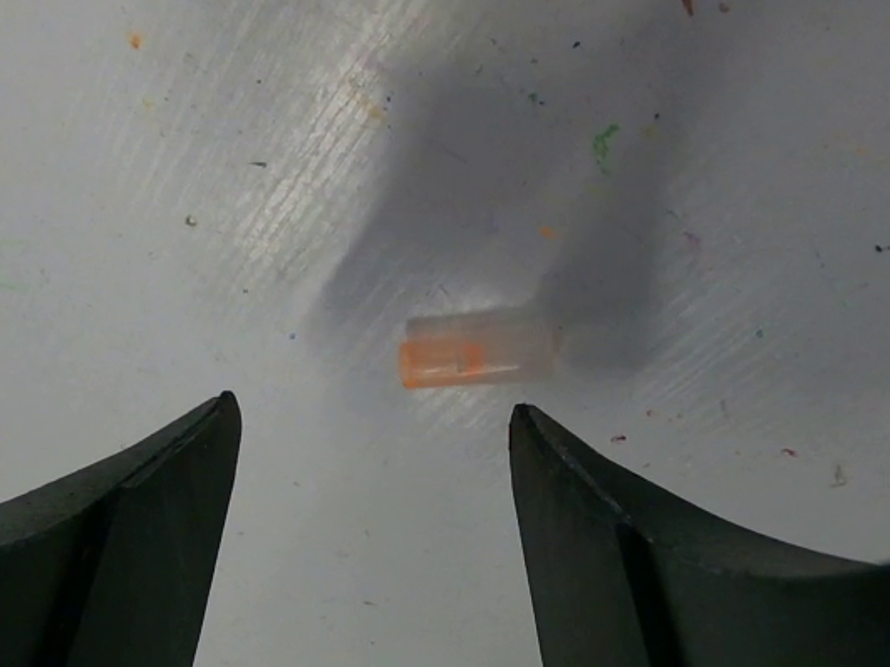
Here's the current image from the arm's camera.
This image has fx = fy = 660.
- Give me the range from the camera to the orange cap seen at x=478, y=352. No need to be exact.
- 17 cm
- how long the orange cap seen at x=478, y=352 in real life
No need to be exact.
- 4 cm
